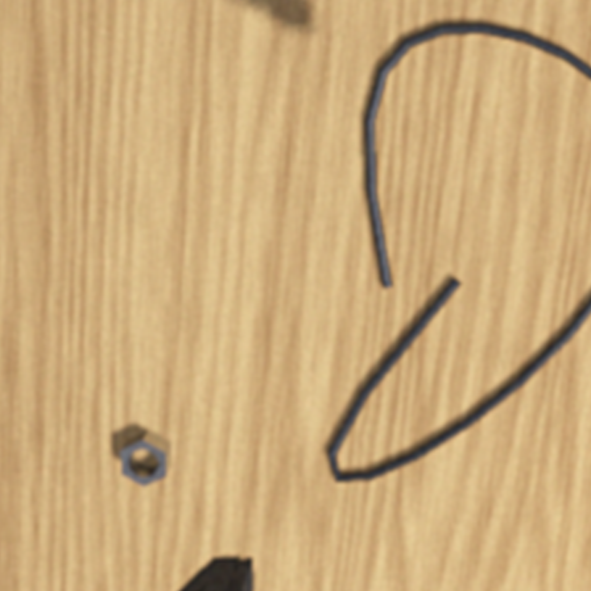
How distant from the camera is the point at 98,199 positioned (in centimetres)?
30.2

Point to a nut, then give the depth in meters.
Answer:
(143, 470), 0.325 meters

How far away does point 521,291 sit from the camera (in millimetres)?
298

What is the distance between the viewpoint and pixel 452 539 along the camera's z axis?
12.86 inches

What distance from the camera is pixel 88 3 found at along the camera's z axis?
28.5 centimetres
